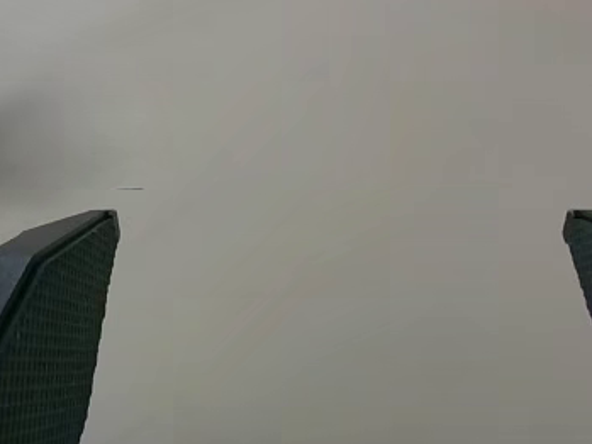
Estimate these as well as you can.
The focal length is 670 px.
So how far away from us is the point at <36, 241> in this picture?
around 8.2 centimetres
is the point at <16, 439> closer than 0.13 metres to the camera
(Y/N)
Y
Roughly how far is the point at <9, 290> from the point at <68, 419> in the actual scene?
around 2.1 centimetres
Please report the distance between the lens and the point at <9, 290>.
around 6.9 centimetres
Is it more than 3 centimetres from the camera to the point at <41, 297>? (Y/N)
Y
